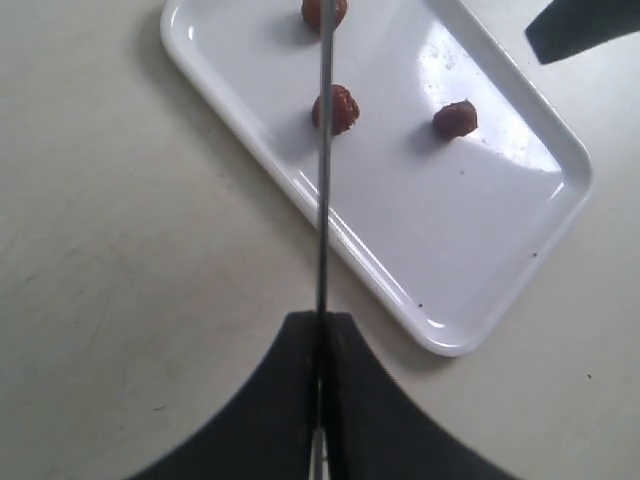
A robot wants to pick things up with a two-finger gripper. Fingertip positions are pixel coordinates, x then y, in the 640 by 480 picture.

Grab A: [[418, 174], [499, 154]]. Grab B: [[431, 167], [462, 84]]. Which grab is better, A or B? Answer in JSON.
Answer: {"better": "B", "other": "misses"}

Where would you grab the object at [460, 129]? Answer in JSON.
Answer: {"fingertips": [[428, 98], [468, 155]]}

